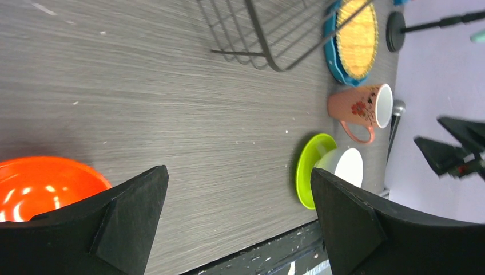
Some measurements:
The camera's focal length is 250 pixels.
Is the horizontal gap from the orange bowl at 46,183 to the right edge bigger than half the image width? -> yes
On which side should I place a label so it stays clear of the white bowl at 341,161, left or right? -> left
